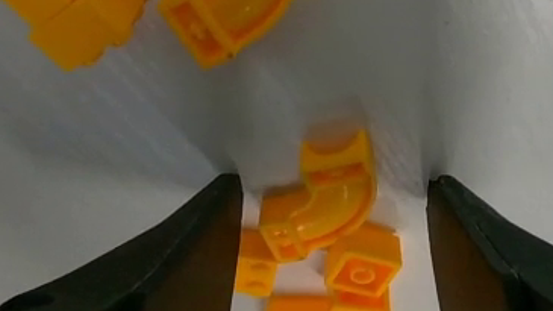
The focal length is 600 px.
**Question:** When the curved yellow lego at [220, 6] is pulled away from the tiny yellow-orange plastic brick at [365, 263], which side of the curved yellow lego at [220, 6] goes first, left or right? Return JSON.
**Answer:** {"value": "left"}

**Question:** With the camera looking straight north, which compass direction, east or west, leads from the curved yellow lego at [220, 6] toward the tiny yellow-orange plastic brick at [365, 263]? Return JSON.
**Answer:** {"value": "east"}

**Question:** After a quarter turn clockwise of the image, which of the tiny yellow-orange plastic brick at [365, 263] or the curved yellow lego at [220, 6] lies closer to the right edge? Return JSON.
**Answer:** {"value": "the curved yellow lego"}

